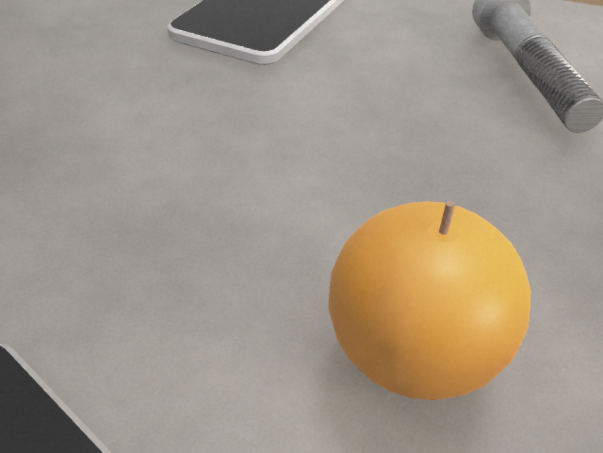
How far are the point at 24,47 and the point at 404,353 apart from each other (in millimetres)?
299

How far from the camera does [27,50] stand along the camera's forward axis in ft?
1.188

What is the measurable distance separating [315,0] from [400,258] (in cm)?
27.8

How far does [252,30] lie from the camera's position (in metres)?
0.373

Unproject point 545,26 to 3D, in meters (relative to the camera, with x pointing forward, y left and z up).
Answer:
(0.411, -0.155, 0.127)

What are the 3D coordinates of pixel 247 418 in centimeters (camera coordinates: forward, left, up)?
(19.6, 1.6, -5.8)

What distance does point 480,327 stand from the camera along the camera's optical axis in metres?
0.169

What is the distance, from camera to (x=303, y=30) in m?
0.381

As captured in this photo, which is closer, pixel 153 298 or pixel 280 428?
pixel 280 428

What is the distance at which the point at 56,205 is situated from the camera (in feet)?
0.871

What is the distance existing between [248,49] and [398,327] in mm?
230

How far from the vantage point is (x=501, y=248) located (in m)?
0.181

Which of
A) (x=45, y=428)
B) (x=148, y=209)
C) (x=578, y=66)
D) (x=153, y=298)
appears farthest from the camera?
(x=578, y=66)

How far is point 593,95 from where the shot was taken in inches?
11.81

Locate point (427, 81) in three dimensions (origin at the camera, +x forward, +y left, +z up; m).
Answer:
(0.353, -0.069, 0.079)

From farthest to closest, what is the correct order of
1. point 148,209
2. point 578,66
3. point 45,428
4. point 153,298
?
point 578,66, point 148,209, point 153,298, point 45,428

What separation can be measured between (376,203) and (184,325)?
9.9cm

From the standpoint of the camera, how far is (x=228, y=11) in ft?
1.281

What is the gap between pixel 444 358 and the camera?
0.171 metres

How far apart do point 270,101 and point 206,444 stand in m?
0.192

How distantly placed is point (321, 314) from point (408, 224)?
0.196ft

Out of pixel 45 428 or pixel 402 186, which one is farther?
pixel 402 186

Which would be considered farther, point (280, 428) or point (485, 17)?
point (485, 17)
